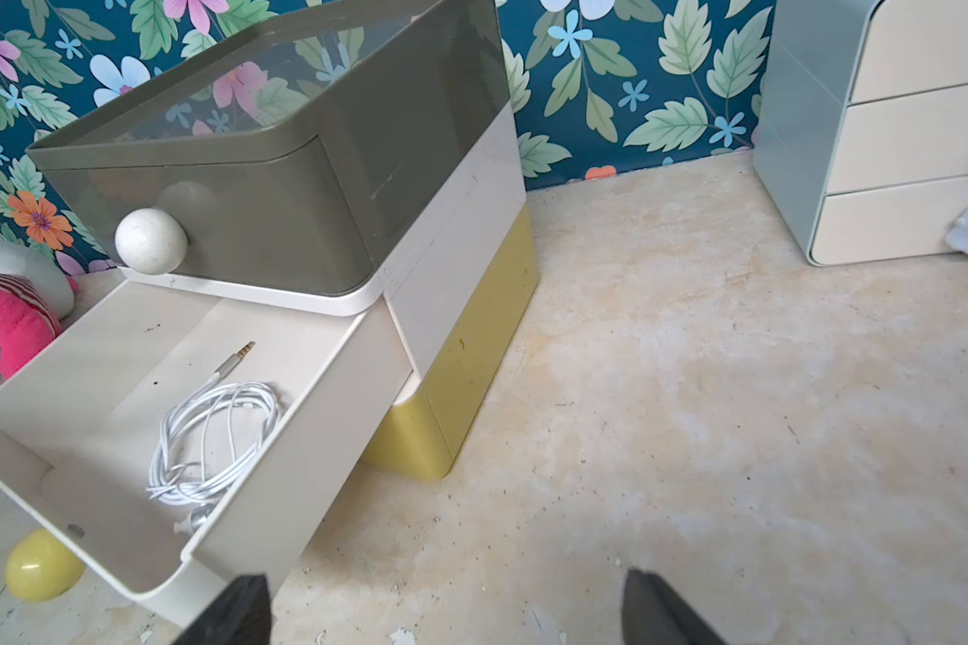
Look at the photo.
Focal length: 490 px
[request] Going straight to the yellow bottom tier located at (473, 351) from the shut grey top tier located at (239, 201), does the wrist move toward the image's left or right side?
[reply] right
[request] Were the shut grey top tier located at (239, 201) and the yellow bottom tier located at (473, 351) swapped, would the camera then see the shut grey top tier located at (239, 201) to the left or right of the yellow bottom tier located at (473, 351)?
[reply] right
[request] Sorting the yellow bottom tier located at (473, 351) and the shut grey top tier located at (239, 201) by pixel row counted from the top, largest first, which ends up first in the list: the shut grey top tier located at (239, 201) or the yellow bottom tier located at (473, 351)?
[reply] the yellow bottom tier
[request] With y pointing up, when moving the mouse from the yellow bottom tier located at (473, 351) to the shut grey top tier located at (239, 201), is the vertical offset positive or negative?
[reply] positive
